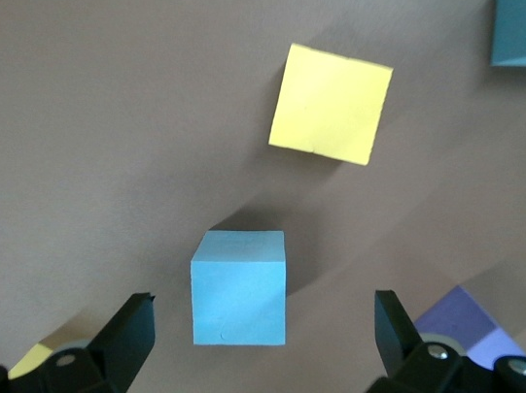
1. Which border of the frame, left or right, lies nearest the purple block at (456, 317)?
Right.
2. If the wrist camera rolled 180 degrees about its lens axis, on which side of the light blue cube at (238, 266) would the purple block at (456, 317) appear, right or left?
Left.
